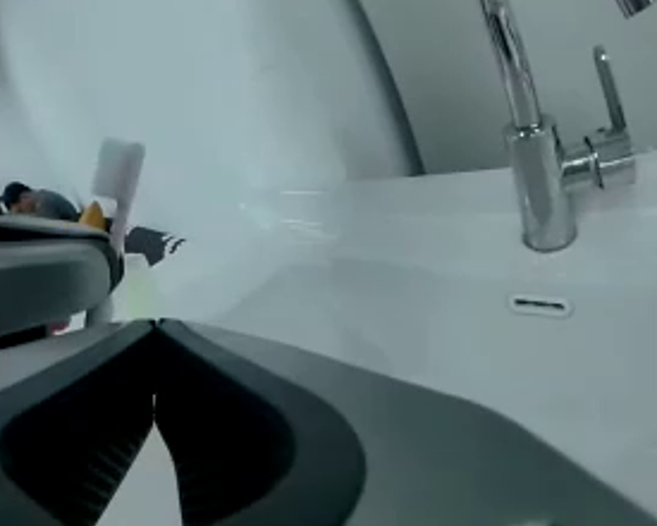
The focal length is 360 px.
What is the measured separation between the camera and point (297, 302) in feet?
1.52

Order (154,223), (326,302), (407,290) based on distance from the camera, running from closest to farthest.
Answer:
1. (407,290)
2. (326,302)
3. (154,223)

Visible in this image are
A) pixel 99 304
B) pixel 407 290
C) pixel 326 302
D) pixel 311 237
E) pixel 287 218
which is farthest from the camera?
pixel 287 218

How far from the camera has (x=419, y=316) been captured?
0.39m

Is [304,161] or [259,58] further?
[304,161]

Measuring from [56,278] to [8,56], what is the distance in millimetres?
3269

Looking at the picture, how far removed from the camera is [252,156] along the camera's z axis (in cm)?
63.4

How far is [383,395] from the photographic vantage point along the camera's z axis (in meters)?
0.09

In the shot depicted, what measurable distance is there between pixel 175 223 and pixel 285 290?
0.75 metres

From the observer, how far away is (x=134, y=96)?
0.79 metres

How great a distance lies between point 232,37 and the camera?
471 mm

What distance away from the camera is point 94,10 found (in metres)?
0.66

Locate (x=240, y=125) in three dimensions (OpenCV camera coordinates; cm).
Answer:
(-14.5, -24.0, 60.0)

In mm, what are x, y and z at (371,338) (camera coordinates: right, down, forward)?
(45, 76, 404)

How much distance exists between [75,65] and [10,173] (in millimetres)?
2859

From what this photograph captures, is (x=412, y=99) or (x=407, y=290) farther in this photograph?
(x=412, y=99)

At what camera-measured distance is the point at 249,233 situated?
23.77 inches

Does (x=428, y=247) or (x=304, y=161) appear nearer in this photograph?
(x=428, y=247)

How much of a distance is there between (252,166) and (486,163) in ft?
1.27

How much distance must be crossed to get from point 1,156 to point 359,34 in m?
3.97

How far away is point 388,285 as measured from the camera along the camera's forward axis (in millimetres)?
419

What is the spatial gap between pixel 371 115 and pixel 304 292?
0.950 feet

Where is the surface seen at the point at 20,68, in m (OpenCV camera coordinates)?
(-2.113, -1.328, 1.641)
